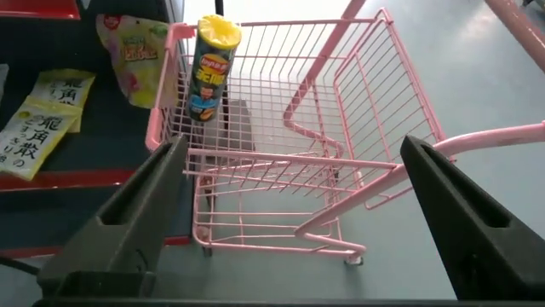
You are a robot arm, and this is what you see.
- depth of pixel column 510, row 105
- 5.8 feet, roughly.
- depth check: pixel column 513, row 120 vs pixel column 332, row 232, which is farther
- Pixel column 513, row 120, I'd say.
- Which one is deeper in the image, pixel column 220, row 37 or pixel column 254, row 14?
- That's pixel column 254, row 14.
